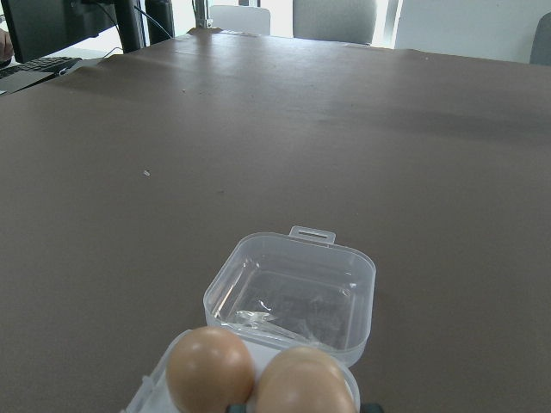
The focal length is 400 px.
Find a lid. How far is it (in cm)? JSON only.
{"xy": [297, 288], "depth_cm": 29.6}
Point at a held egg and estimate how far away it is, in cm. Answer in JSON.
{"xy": [306, 382], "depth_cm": 17.1}
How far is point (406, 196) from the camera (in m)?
0.412
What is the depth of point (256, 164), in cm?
46.0
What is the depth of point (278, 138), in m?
0.521
